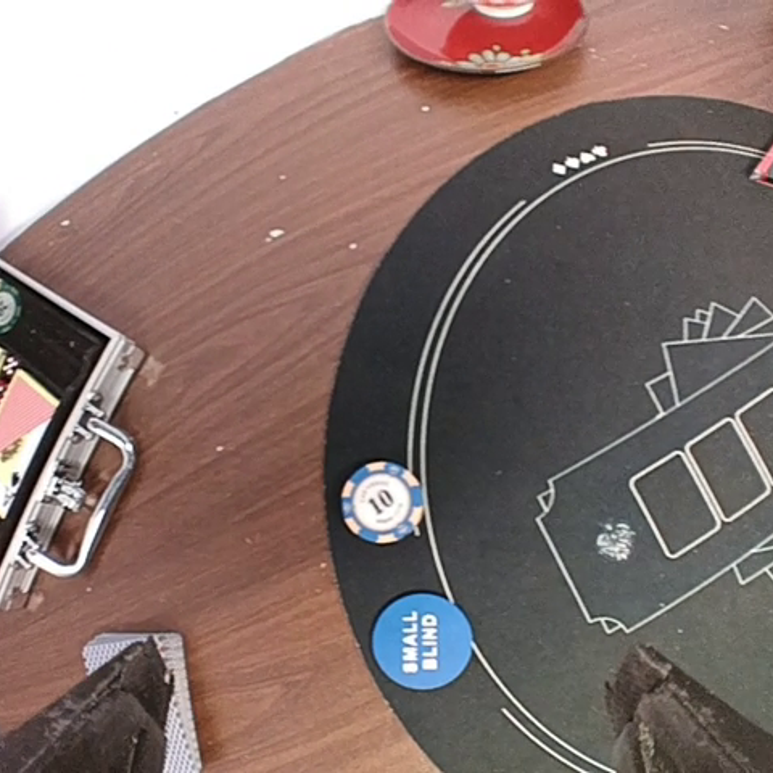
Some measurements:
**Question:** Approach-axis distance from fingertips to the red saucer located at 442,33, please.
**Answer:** Still 38.0 cm.

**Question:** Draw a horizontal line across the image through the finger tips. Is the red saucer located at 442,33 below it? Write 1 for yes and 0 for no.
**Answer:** 0.

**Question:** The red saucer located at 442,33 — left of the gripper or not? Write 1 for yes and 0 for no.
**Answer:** 0

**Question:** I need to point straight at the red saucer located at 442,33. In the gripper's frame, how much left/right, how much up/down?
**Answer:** Go 4.2 cm to the right and 20.4 cm up.

